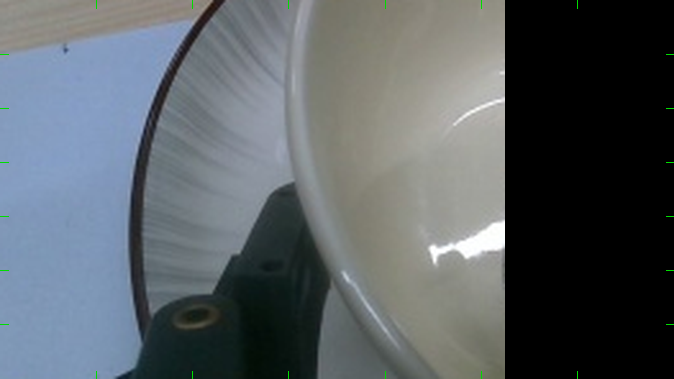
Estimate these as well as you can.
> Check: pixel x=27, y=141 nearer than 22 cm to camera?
Yes.
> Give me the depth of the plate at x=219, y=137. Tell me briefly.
13.0 cm.
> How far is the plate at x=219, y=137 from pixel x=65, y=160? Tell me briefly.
I'd say 4.5 cm.
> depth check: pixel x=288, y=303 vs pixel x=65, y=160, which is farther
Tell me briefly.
Pixel x=65, y=160 is farther.
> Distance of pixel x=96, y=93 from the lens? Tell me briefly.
It's 16.0 cm away.
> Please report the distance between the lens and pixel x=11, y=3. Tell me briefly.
20.3 cm or so.
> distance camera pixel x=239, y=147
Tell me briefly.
About 13.3 cm from the camera.
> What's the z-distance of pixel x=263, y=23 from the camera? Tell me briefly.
Its depth is about 13.6 cm.
